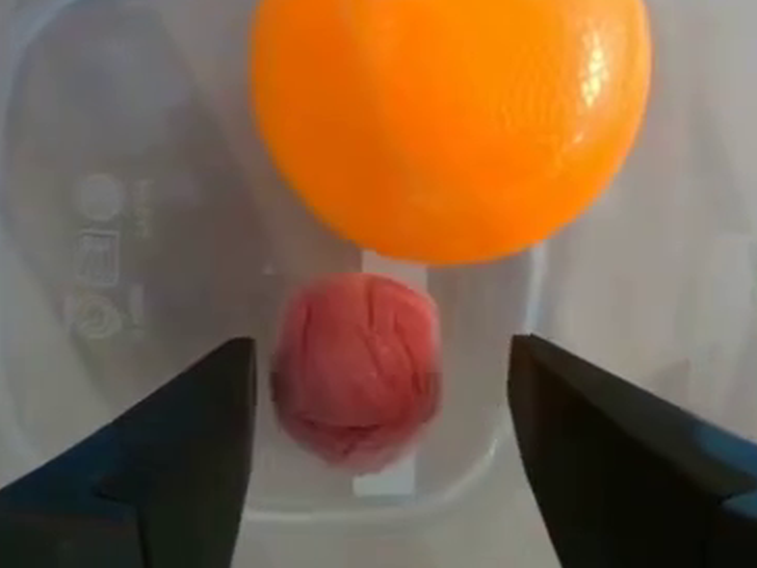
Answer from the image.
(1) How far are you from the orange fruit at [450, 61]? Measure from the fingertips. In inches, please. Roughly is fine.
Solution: My estimate: 2 inches.
